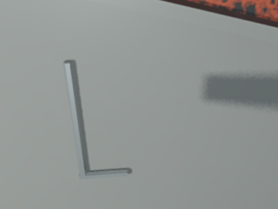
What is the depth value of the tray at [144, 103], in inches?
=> 9.0 in
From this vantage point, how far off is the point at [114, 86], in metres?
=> 0.222 m
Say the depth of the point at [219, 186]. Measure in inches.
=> 10.3 in
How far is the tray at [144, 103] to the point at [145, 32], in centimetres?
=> 3.9 cm
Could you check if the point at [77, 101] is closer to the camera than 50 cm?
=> Yes
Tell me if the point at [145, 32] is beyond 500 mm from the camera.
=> No
